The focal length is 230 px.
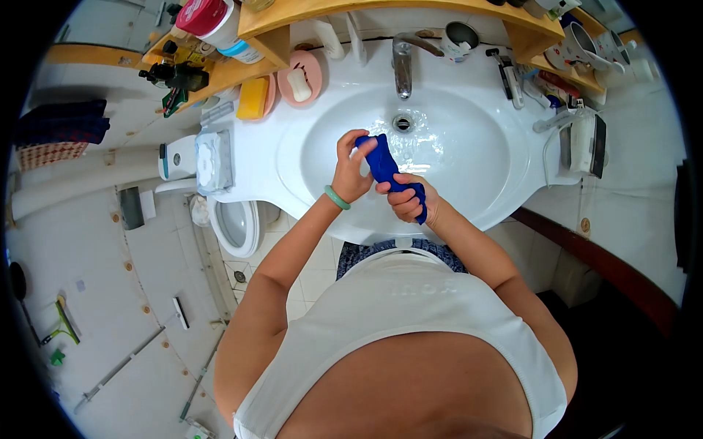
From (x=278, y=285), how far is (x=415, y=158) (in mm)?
499

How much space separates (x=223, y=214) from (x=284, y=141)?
0.977m

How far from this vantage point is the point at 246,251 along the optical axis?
4.051 feet

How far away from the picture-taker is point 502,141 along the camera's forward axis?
1.567ft

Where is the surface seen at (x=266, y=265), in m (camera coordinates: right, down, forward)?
(-0.150, 0.090, 0.387)

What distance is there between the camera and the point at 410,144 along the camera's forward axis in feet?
2.042

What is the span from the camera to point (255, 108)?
0.472 metres

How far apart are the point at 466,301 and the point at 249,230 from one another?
118.2cm

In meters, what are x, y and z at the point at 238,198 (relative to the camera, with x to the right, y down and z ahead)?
(-0.326, -0.056, 0.615)

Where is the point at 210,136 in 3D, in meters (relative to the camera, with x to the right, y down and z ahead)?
(-0.376, -0.220, 0.505)

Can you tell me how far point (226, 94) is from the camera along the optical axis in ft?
1.523

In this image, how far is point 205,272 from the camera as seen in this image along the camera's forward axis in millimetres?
1557

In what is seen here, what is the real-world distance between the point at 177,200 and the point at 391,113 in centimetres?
161.8

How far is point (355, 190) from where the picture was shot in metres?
0.422

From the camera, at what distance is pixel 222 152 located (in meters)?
0.527

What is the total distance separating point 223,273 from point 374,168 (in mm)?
1903

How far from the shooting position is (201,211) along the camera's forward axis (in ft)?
4.597

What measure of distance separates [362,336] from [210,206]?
1379 mm
